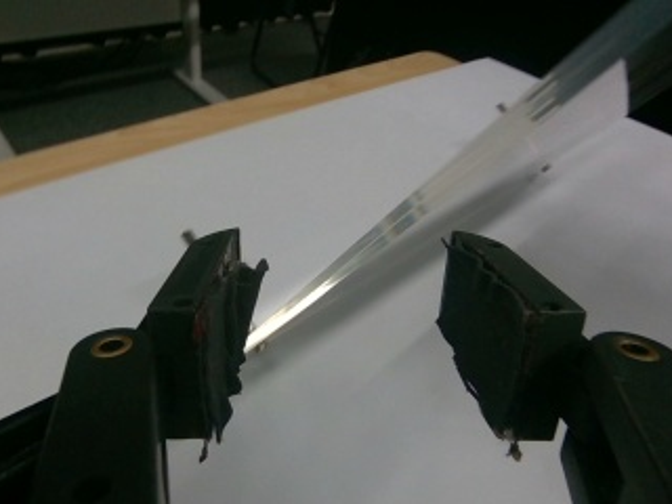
[request] What's farther from the viewpoint: the surface at (x=43, y=26) or the surface at (x=200, y=276)?
[reply] the surface at (x=43, y=26)
[request] how far away is the surface at (x=414, y=316) from the camera in this shot
[reply] 10.5 inches
[request] Which one's nearer, the surface at (x=551, y=456) or the surface at (x=282, y=30)?
[reply] the surface at (x=551, y=456)
[request] I want to know how far the surface at (x=190, y=238) is from the camera.
[reply] 11.1 inches
[request] How much distance separates the camera from the surface at (x=429, y=318)?
[reply] 10.5 inches
